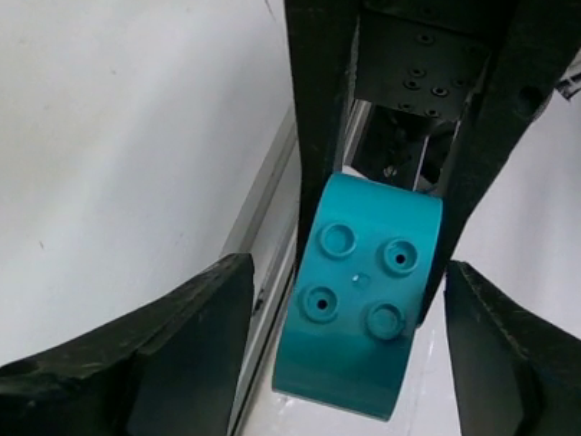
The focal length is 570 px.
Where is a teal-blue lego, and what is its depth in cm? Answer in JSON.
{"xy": [366, 264], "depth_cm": 14.4}
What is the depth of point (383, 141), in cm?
57.0
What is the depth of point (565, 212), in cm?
75.7
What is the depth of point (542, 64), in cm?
14.3
